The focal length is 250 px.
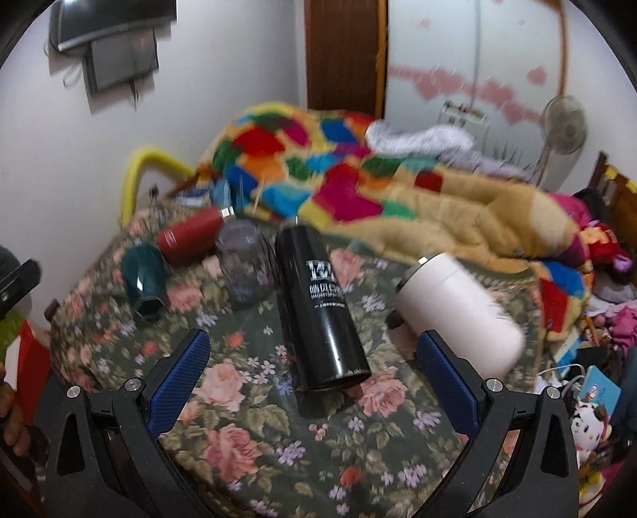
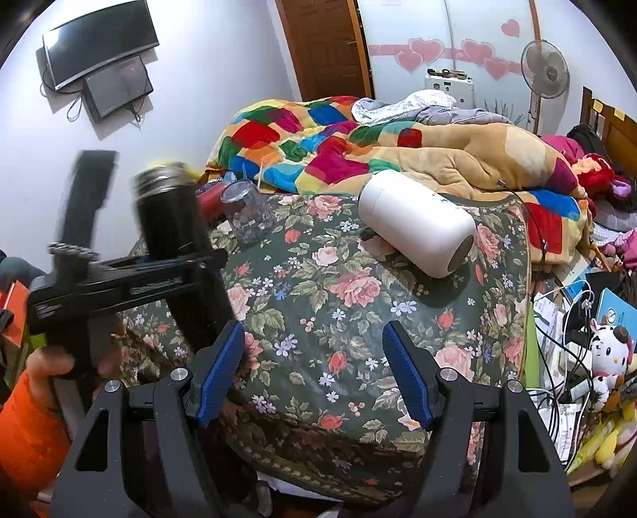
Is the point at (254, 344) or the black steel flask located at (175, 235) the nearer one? the black steel flask located at (175, 235)
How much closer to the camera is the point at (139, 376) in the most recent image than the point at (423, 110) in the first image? 118.8 cm
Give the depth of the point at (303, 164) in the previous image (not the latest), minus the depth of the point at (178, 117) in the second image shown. -50.4 cm
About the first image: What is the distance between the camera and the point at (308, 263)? 25.5 cm
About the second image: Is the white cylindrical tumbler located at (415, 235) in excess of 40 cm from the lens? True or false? false
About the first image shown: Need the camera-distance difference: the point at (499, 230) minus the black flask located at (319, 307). 23.6 cm
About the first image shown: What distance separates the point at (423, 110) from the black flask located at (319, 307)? 203.5 cm
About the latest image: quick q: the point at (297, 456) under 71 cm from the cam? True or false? true
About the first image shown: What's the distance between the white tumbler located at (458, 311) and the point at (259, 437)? 22.1 cm
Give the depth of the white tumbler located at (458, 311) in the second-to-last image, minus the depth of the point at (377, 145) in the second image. -51.2 cm
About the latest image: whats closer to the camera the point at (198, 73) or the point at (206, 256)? the point at (206, 256)
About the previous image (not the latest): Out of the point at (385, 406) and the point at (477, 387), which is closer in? the point at (477, 387)
